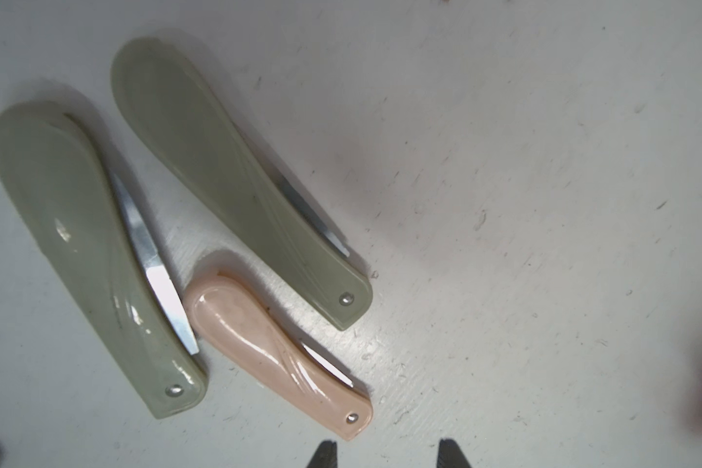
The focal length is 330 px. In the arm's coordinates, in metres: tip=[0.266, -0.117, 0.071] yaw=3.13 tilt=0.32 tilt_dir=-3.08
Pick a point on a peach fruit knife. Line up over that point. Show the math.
Peach fruit knife: at (280, 354)
Where the gripper would land: (323, 328)
Error right in the image ≈ -0.018 m
Error up in the image ≈ -0.003 m
Image right, in the arm's axes = (cos(yaw), sin(yaw)) = (cos(3.13), sin(3.13)) = (-1.000, 0.012)
Image up, in the arm's axes = (-sin(yaw), cos(yaw)) = (-0.012, -1.000)
Move = error right × image right + error up × image up = -0.018 × (-1.000, 0.012) + (-0.003) × (-0.012, -1.000) = (0.018, 0.003) m
Target = tip + move = (0.266, -0.117) + (0.018, 0.003) = (0.284, -0.114) m
Distance to move = √(0.018² + 0.003²) = 0.018 m
Already lined up (within 0.02 m)? 0.018 < 0.02, so yes
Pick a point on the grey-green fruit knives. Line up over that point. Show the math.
Grey-green fruit knives: at (92, 263)
Where the gripper would land: (323, 328)
Error right in the image ≈ -0.068 m
Error up in the image ≈ 0.042 m
Image right, in the arm's axes = (cos(yaw), sin(yaw)) = (cos(3.13), sin(3.13)) = (-1.000, 0.012)
Image up, in the arm's axes = (-sin(yaw), cos(yaw)) = (-0.012, -1.000)
Move = error right × image right + error up × image up = -0.068 × (-1.000, 0.012) + 0.042 × (-0.012, -1.000) = (0.067, -0.043) m
Target = tip + move = (0.266, -0.117) + (0.067, -0.043) = (0.333, -0.160) m
Distance to move = √(0.067² + (-0.043)²) = 0.080 m
Already lined up (within 0.02 m)? 0.080 ≥ 0.02, so no
